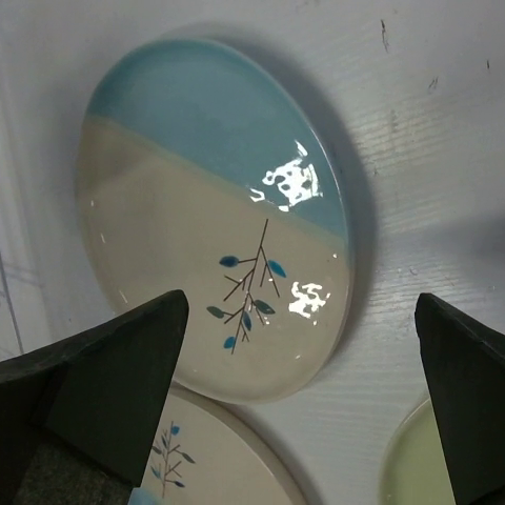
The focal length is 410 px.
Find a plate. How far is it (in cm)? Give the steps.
Position in the image: (208, 195)
Edges: (166, 40), (261, 401)
Size in pixels = √((261 − 166)² + (401 − 40)²) = 373 px
Actual size ≈ 21.4 cm
Depth = focal length × actual size ÷ size in pixels = 410 × 21.4 ÷ 373 = 23.5 cm
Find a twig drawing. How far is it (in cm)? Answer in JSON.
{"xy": [254, 305], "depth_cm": 23.8}
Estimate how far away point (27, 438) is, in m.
0.068
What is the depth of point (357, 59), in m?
0.171
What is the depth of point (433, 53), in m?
0.156
